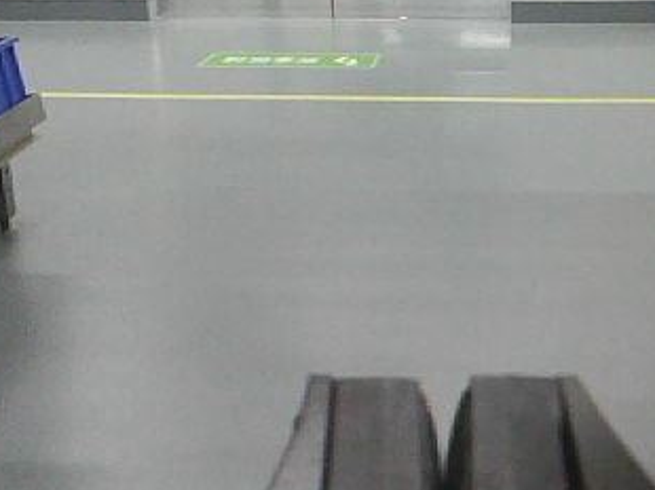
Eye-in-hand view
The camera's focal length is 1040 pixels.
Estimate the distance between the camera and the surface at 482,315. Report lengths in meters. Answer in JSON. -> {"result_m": 2.14}
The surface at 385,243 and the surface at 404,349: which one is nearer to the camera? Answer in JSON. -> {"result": "surface at 404,349"}
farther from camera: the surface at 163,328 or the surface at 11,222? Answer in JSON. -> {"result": "surface at 11,222"}
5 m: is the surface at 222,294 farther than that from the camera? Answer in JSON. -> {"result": false}
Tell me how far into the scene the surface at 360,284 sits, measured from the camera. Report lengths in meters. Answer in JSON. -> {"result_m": 2.31}
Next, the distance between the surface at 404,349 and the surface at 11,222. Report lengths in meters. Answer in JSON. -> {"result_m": 1.23}
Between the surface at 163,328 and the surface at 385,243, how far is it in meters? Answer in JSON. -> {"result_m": 0.60}
